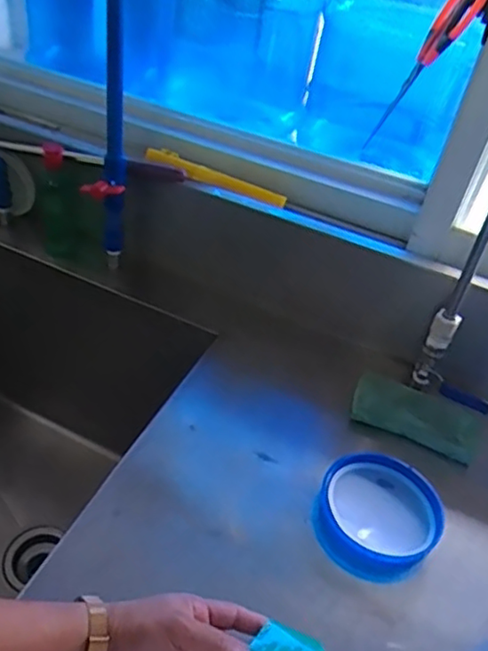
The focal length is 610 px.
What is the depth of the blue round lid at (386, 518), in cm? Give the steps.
Edge pixels: (311, 517), (445, 517)
Physical span ≈ 14.0 cm
Span in the image = 445 − 311 = 134 px
Distance from the camera = focal length × physical span ÷ span in the image = 610 × 14.0 ÷ 134 = 63.7 cm
